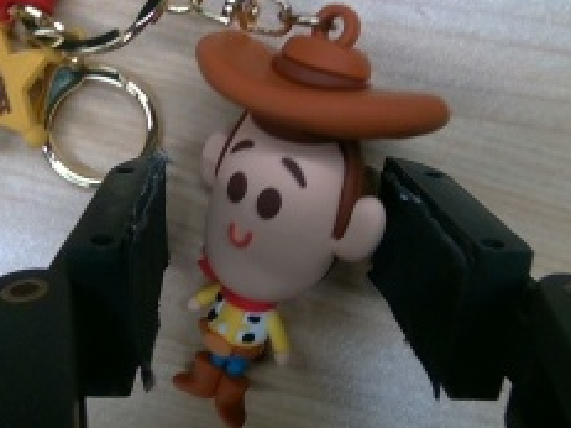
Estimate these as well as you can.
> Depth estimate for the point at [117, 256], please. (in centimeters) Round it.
7 cm
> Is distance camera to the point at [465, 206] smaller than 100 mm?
Yes
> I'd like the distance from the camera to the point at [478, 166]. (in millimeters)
112 mm
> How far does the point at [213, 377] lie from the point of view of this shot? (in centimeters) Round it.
10 cm
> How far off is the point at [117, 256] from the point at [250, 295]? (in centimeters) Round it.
3 cm
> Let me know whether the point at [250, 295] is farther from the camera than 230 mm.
No
